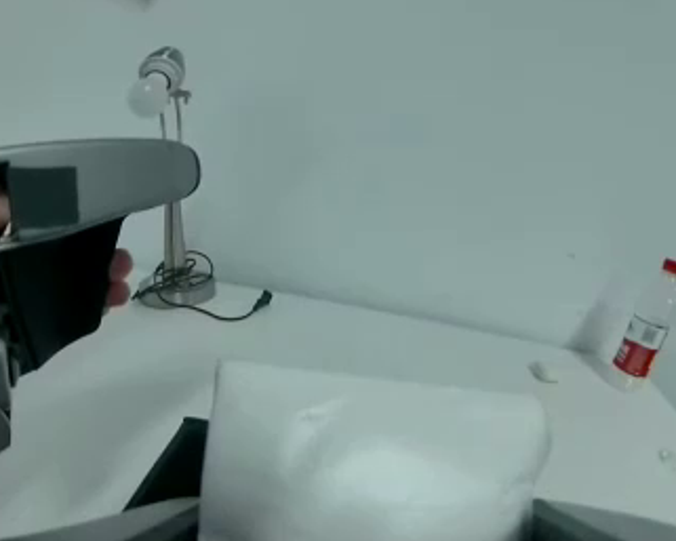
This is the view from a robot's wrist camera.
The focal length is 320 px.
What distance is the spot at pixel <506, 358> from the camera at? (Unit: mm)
That's 468 millimeters.
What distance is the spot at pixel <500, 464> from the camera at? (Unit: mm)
Looks like 59 millimeters.
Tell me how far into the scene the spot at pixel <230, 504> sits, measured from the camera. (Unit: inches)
Close to 2.1 inches.
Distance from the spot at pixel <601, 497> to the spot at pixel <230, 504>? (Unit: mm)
Straight line: 366 millimeters.
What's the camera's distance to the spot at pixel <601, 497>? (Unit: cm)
Close to 20.2 centimeters.
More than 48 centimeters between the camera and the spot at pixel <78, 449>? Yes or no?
No
